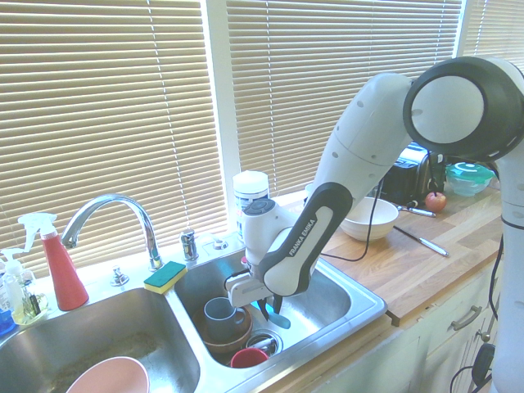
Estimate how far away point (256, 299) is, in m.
0.780
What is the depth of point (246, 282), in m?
0.744
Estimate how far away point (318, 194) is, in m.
0.509
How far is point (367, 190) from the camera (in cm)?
51.7
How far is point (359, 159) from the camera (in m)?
0.488
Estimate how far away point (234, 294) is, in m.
0.743
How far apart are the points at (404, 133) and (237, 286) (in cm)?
47.8
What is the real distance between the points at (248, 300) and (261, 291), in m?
0.038
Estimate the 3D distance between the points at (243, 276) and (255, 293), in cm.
5.6
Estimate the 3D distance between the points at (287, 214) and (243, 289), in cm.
21.6
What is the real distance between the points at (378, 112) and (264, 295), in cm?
51.2
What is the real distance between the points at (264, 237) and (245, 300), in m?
0.190
